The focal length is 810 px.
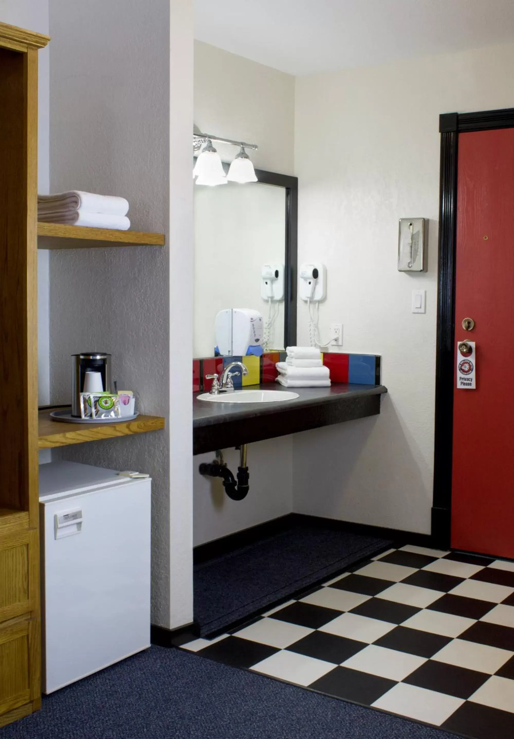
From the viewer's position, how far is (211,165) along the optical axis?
3.52m

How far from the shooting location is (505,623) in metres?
3.02

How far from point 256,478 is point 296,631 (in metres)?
1.26

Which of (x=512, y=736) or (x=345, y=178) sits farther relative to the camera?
(x=345, y=178)

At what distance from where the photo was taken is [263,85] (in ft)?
13.0

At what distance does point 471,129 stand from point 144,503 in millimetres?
2348

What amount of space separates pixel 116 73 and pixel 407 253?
5.69 ft

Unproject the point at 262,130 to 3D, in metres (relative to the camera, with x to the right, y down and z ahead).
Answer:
(0.03, -1.18, 3.99)

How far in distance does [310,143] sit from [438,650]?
102 inches

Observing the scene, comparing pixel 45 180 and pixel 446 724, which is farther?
pixel 45 180

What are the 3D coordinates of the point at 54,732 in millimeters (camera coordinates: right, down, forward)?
(-546, 982, 2184)

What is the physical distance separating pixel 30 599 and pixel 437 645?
1417 millimetres

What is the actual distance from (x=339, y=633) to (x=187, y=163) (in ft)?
5.67

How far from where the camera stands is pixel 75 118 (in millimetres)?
2861

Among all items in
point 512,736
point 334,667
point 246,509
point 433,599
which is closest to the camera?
point 512,736

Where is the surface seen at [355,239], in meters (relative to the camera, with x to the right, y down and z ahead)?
(0.50, -0.66, 4.11)

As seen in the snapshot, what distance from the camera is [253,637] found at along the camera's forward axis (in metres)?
2.85

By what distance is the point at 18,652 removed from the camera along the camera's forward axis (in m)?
2.23

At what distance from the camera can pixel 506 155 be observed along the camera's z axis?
3.68 m

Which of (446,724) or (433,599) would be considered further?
(433,599)

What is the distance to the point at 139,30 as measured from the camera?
2645 mm

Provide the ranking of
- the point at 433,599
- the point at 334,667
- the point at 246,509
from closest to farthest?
the point at 334,667 → the point at 433,599 → the point at 246,509

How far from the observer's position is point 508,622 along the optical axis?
9.91 ft
